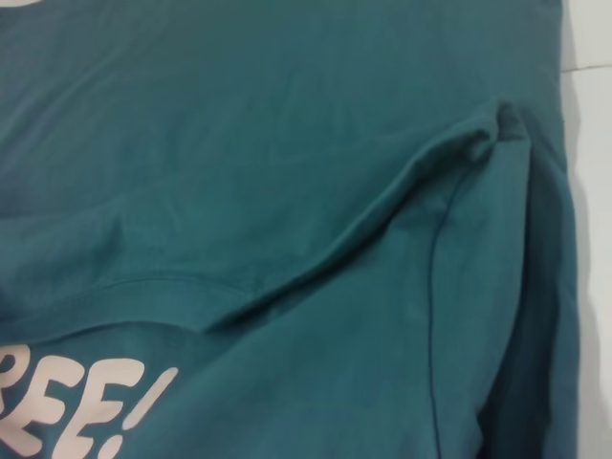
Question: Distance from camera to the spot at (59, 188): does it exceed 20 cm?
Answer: Yes

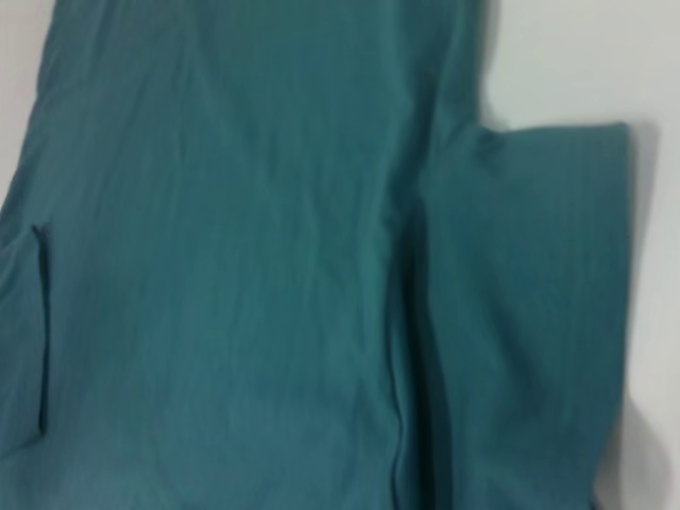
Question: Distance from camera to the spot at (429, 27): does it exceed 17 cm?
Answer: Yes

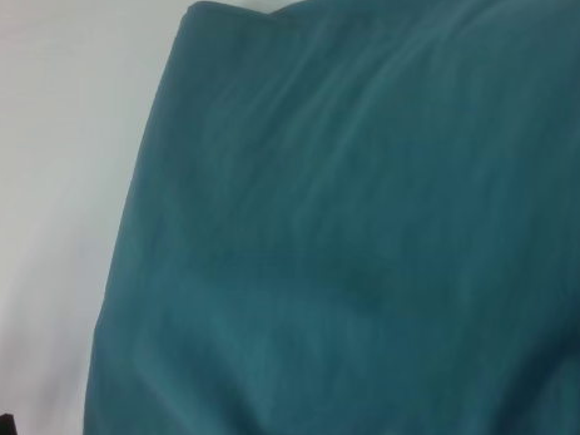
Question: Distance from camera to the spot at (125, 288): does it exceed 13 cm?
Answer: Yes

